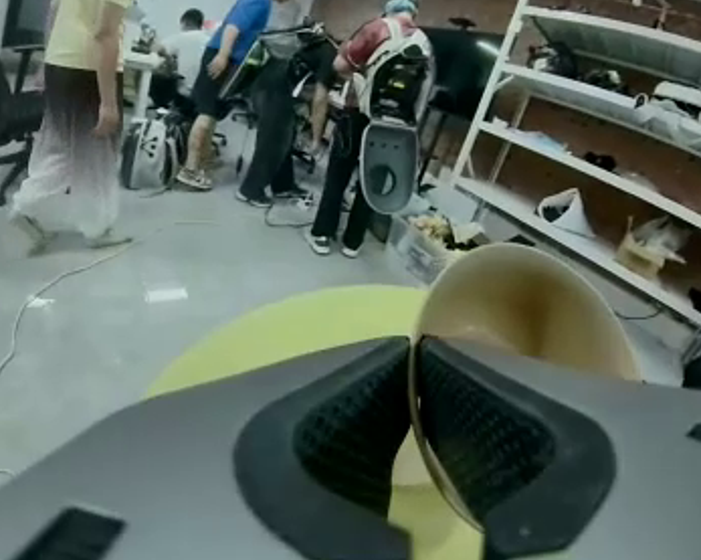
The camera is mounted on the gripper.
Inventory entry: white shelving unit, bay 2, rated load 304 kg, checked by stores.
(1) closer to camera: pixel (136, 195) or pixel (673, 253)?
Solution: Of pixel (136, 195) and pixel (673, 253), nearest the camera position is pixel (673, 253).
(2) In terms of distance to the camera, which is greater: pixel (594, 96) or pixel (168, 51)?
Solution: For pixel (594, 96) versus pixel (168, 51), the deeper object is pixel (168, 51).
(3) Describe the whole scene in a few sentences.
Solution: A gripper in the foreground pinches the rim of a pale, round, cup-like object above a yellow-green round surface. Behind it, several people stand or sit in a room with a grey floor, and one of them wears a bulky device on their back. White shelves holding assorted items stand along the wall on the right.
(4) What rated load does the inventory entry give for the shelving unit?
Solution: 304 kg
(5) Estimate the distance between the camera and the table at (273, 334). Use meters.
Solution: The depth of the table at (273, 334) is 0.37 meters.
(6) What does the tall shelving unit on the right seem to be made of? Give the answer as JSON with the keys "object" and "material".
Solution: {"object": "shelving unit", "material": "metal, painted white"}
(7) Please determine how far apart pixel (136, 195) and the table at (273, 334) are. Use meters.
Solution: Going straight from pixel (136, 195) to the table at (273, 334) covers 2.01 meters.
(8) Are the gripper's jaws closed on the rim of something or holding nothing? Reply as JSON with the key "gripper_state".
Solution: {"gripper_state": "closed on the rim of a cup-like object"}
